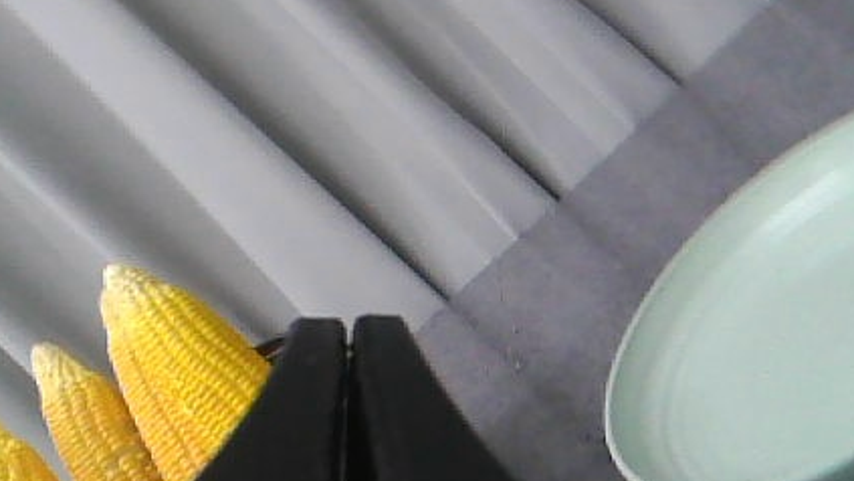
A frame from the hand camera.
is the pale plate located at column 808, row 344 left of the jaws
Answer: no
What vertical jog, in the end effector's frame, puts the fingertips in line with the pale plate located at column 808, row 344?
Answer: down 5.5 inches
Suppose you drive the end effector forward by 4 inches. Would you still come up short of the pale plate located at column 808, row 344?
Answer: yes
